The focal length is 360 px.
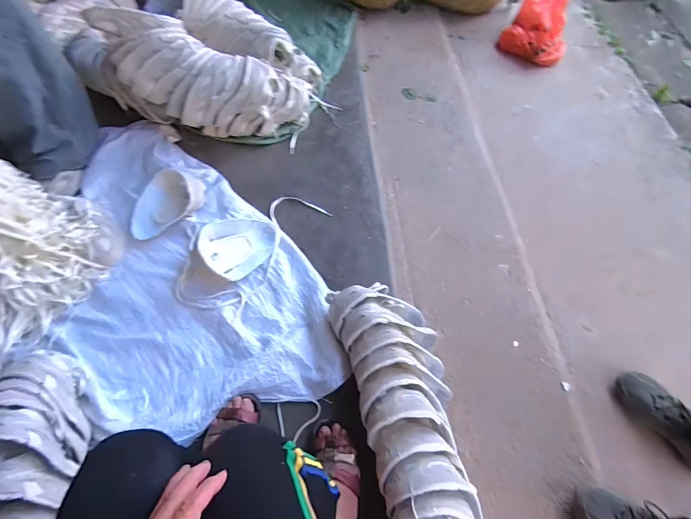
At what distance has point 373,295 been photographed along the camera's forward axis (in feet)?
2.65

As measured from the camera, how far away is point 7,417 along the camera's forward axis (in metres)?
0.67

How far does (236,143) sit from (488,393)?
1.07 m

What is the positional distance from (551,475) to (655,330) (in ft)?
1.66

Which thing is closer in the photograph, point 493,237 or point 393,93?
point 493,237

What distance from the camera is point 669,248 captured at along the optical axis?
1009 millimetres

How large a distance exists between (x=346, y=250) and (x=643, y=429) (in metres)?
0.82

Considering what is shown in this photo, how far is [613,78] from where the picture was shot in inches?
53.60

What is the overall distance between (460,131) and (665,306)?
793 millimetres

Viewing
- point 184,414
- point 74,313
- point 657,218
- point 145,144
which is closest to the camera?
point 184,414

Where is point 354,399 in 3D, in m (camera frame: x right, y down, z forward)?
(0.019, 0.309, 0.803)

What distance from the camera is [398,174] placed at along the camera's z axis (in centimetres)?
113.7

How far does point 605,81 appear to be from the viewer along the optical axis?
4.392 feet

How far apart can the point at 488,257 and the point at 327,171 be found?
0.56 metres

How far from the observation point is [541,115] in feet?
4.18

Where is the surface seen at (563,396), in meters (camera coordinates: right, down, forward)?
(0.515, 0.323, 0.856)

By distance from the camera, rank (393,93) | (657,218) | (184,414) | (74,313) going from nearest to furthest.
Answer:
(184,414) < (74,313) < (657,218) < (393,93)

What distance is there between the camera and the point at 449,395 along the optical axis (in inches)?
31.65

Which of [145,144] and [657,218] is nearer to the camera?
[657,218]

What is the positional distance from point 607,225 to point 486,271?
1.430 ft

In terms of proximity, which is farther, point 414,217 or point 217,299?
point 414,217

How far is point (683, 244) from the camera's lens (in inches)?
40.33

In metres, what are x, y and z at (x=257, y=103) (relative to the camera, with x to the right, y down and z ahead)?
(-0.263, -0.466, 1.043)
